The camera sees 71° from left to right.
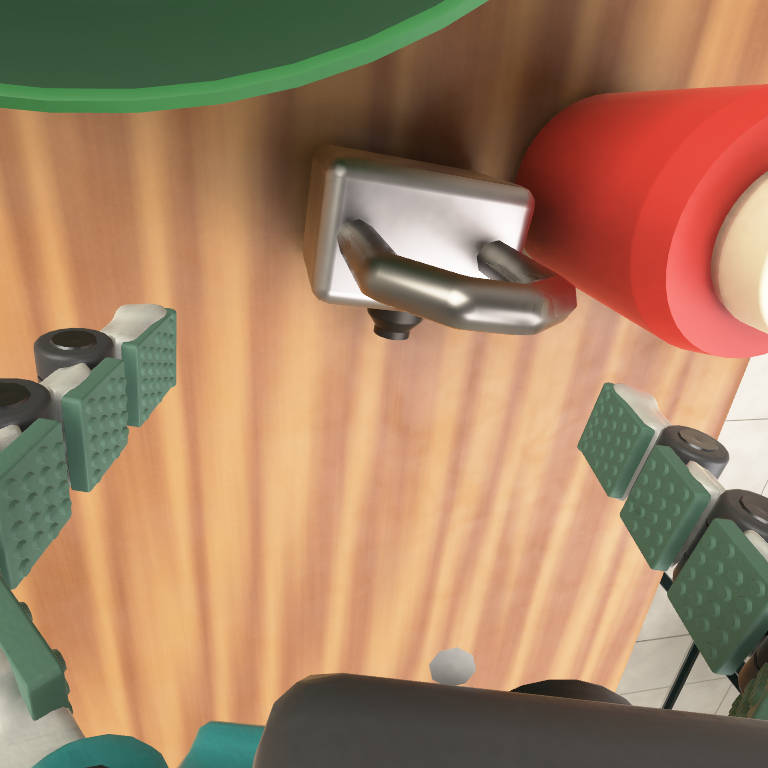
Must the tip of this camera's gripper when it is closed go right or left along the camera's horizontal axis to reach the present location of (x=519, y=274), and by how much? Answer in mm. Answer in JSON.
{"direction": "right", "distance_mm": 47}

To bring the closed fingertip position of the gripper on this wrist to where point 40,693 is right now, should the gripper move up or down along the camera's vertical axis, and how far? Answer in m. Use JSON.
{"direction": "down", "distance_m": 0.033}

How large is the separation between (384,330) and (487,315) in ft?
0.371

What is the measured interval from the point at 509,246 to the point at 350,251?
7.0cm

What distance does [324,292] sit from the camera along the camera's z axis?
0.731 feet

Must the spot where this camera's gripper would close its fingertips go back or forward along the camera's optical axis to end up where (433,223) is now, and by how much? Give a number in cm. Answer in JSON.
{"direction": "forward", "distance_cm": 6.8}

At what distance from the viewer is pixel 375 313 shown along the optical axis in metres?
0.254

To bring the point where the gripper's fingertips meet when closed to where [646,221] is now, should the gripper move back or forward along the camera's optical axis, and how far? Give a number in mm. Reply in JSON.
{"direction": "forward", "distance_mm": 38}

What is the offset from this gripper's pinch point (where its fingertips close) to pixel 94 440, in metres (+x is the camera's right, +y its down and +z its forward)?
(-0.058, 0.012, -0.046)

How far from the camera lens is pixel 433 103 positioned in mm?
266

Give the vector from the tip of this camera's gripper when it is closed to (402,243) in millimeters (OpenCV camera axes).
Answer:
(6, -56, 69)

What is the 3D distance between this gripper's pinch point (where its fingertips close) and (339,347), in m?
0.170

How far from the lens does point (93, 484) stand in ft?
0.355

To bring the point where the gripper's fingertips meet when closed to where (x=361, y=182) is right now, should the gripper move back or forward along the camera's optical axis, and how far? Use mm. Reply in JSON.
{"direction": "forward", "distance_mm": 55}

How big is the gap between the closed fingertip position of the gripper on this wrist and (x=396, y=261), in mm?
37

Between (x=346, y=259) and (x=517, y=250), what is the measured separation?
0.266 feet

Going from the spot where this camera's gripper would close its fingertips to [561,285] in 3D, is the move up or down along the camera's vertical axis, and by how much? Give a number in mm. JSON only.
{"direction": "up", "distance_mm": 31}

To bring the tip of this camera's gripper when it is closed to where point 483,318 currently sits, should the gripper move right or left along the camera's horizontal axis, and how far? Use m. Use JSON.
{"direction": "right", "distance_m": 0.026}

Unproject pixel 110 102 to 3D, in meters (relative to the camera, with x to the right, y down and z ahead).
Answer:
(-0.071, -0.073, 0.140)

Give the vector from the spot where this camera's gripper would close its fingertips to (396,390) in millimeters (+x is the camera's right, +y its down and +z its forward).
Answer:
(6, 5, 187)
